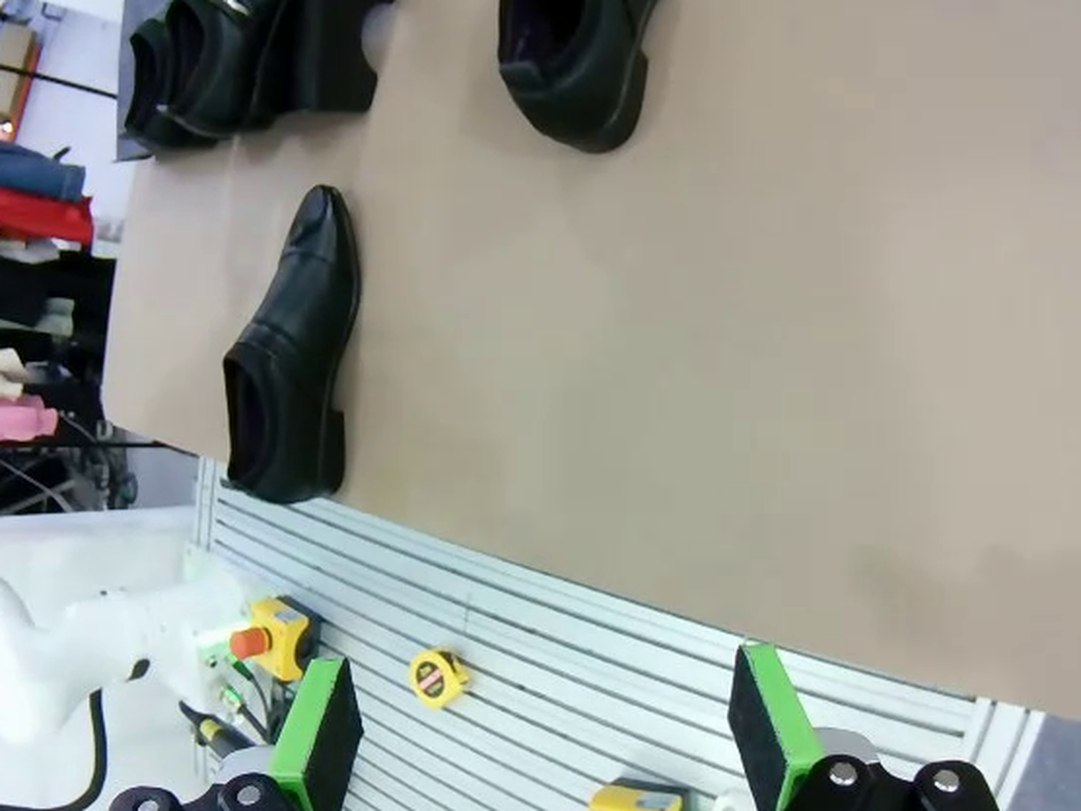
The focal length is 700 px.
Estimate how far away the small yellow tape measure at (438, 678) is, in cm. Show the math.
True size ≈ 5.6 cm
Opposite edges: (421, 654), (453, 699)
Size in pixels = √((453 − 421)² + (699 − 654)²) = 55 px
Depth = focal length × true size ÷ size in pixels = 700 × 5.6 ÷ 55 = 71.3 cm
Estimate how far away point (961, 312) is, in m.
0.331
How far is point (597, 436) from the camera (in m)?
0.459
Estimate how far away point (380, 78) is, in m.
0.562
